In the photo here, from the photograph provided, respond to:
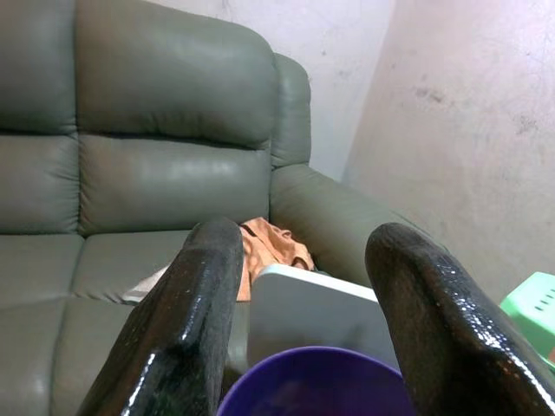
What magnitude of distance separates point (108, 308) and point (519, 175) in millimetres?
1026

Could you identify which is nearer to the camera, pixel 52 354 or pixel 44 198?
pixel 52 354

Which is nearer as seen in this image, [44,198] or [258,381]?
[258,381]

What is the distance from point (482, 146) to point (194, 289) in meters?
1.150

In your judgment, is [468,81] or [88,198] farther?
[468,81]

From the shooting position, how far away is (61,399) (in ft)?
1.625

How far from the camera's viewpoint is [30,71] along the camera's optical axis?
2.634 feet

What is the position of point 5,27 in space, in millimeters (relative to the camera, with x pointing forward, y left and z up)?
(787, 618, 409)

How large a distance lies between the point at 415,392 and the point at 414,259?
0.089ft

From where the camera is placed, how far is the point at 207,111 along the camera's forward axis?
0.928 metres

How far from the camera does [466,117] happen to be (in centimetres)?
106.7

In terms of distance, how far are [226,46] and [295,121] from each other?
307 mm

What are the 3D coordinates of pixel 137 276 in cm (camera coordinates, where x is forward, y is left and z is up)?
(73.4, 30.0, -14.0)

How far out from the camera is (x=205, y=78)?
905mm

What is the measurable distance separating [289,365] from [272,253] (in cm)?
43.9

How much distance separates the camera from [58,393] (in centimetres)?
49.8

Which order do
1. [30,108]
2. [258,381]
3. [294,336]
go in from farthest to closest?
1. [30,108]
2. [294,336]
3. [258,381]

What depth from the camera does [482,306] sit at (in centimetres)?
6.2

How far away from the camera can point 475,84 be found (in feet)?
3.428

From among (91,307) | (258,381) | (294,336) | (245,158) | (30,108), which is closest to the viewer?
(258,381)

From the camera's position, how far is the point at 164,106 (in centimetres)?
88.5

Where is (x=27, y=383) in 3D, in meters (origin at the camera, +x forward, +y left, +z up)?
(0.492, 0.355, -0.244)

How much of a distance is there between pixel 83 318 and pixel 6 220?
384 mm
